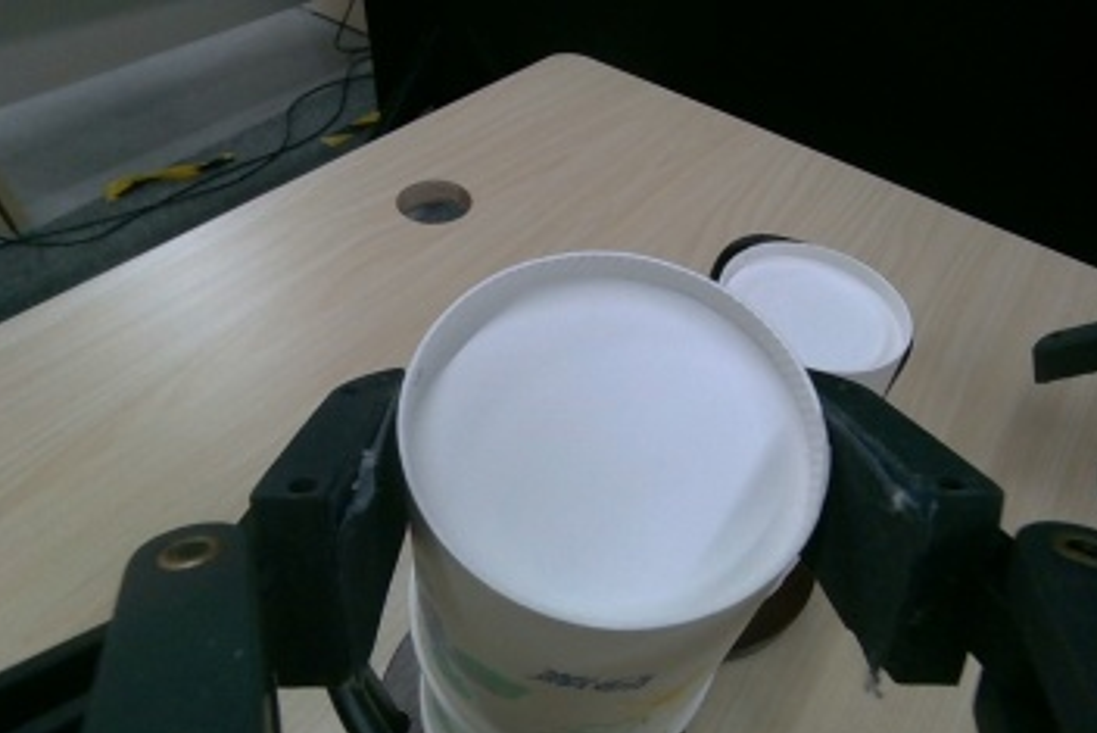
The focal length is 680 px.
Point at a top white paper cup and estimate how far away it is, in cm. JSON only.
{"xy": [824, 300], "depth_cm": 19.2}
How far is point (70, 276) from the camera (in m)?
1.34
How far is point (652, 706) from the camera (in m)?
0.09
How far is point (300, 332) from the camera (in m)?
0.36
